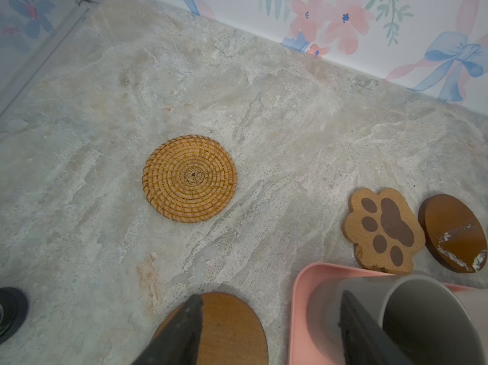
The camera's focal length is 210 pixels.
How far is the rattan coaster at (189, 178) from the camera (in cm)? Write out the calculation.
Real size ~ 10.3 cm
Edge pixels: (166, 142), (213, 215)
Size in the image = sqrt((213 - 166)**2 + (215 - 142)**2) = 87 px
Distance from the camera = focal length * real size / size in the image = 210 * 10.3 / 87 = 24.9 cm
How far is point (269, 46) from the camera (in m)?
0.364
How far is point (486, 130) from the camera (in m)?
0.416
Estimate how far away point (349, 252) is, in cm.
26.0
